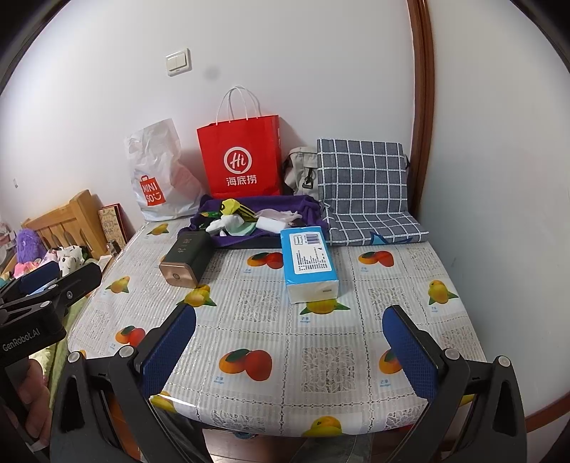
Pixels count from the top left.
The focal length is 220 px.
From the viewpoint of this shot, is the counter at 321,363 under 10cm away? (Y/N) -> N
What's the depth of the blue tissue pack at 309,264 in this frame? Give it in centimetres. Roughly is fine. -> Maybe 39cm.
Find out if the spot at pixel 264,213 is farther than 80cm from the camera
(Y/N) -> N
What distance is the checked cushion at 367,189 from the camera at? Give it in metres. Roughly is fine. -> Roughly 0.58m.
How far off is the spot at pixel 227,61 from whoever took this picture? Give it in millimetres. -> 497mm.
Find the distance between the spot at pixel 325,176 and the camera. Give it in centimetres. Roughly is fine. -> The camera is 56cm from the spot at pixel 325,176.
